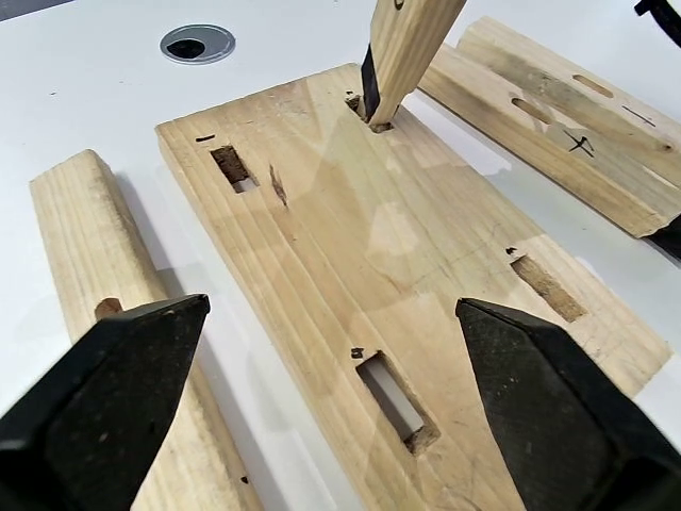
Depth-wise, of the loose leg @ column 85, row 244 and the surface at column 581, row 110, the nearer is the loose leg @ column 85, row 244.
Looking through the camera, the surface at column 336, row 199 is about 0.17 meters away.
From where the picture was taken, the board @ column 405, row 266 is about 0.15 meters away.
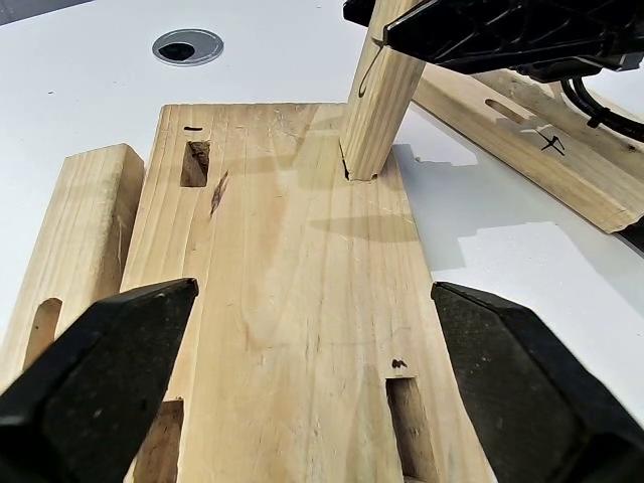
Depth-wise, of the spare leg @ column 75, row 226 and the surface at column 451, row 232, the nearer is the spare leg @ column 75, row 226.
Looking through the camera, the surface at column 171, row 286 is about 0.09 meters away.
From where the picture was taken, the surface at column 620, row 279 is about 0.19 meters away.
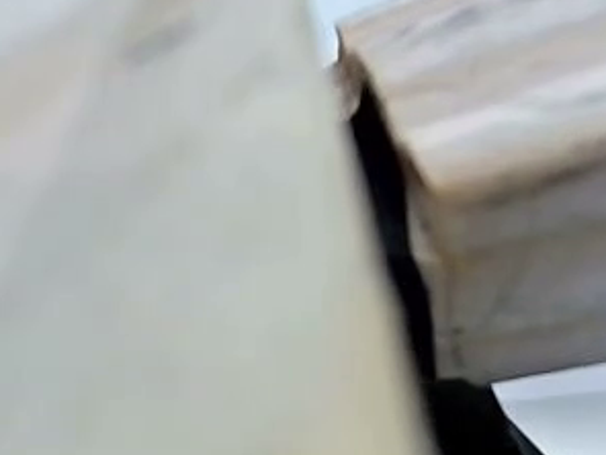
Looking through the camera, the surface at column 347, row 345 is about 0.07 meters away.
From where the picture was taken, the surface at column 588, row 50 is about 0.07 meters away.
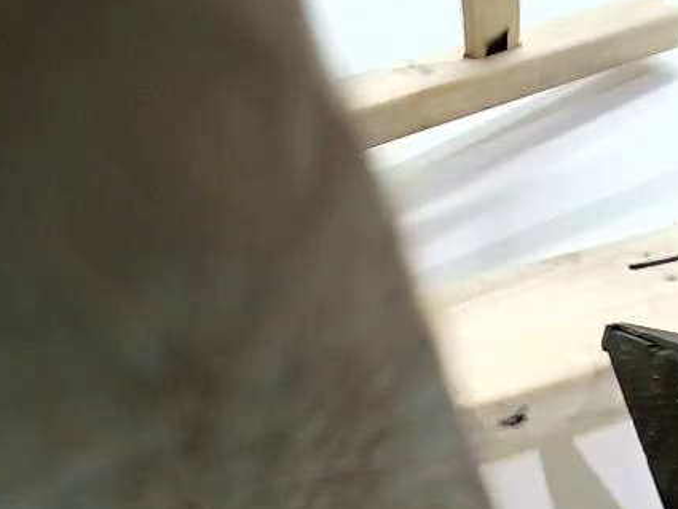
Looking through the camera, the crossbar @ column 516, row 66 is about 0.25 meters away.
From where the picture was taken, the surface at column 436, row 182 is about 0.23 meters away.
